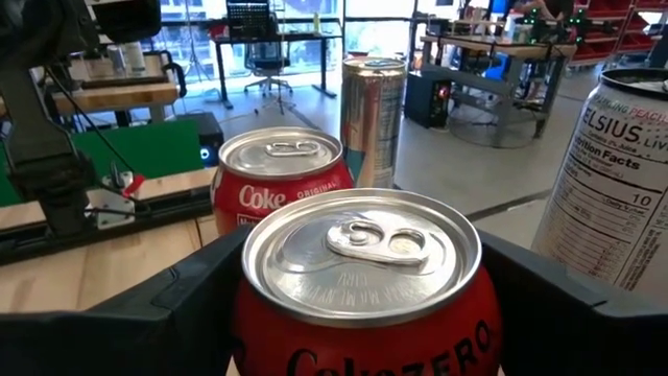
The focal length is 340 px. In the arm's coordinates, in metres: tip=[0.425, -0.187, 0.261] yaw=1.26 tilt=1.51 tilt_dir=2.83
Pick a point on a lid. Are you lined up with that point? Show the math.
Lid: at (362, 255)
Spot straight below the gripper: (364, 242)
Gap right in the picture: about -0.004 m
Gap up in the picture: about -0.027 m
Picture right, in the arm's axes = (cos(yaw), sin(yaw)) = (cos(1.26), sin(1.26)) = (0.306, 0.952)
Picture up, in the arm's axes = (-sin(yaw), cos(yaw)) = (-0.952, 0.306)
Move = gap right * picture right + gap up * picture up = -0.004 * (0.306, 0.952) + (-0.027) * (-0.952, 0.306) = (0.024, -0.012) m
Goal = tip + move = (0.425, -0.187) + (0.024, -0.012) = (0.449, -0.199) m
Length of the move = sqrt(0.024^2 + (-0.012)^2) = 0.027 m
Lined up (within 0.02 m)? 0.027 >= 0.02, so no
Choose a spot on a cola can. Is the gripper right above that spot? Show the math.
Cola can: at (282, 166)
Spot straight below the gripper: (364, 242)
Gap right in the picture: about -0.032 m
Gap up in the picture: about 0.038 m
Picture right, in the arm's axes = (cos(yaw), sin(yaw)) = (cos(1.26), sin(1.26)) = (0.306, 0.952)
Picture up, in the arm's axes = (-sin(yaw), cos(yaw)) = (-0.952, 0.306)
Move = gap right * picture right + gap up * picture up = -0.032 * (0.306, 0.952) + 0.038 * (-0.952, 0.306) = (-0.046, -0.019) m
Goal = tip + move = (0.425, -0.187) + (-0.046, -0.019) = (0.379, -0.206) m
Length of the move = sqrt((-0.046)^2 + (-0.019)^2) = 0.050 m
Lined up (within 0.02 m)? 0.050 >= 0.02, so no
